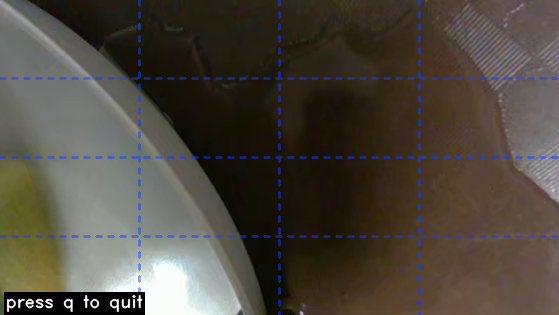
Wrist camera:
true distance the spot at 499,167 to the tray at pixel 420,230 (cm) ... 1.9
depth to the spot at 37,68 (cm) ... 9.5
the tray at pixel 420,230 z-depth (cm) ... 8.3
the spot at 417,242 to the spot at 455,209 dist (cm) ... 1.0
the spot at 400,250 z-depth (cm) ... 8.6
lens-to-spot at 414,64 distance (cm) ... 7.3
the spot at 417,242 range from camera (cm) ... 8.5
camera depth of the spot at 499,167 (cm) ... 7.4
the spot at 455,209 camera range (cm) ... 8.0
